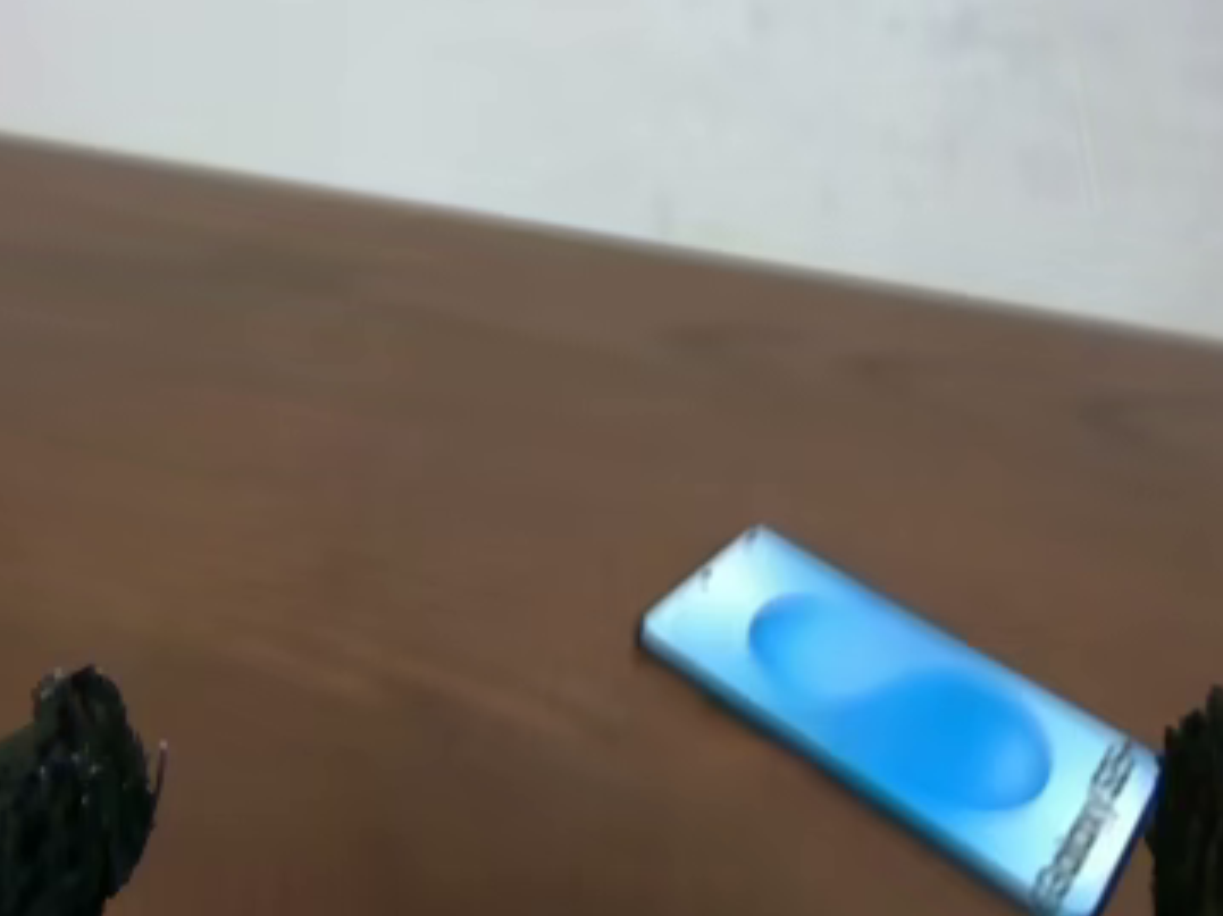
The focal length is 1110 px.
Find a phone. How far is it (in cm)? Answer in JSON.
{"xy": [955, 744], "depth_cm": 33.9}
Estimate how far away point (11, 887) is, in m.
0.08
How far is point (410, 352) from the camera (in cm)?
50.3
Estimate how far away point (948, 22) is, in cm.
55.1
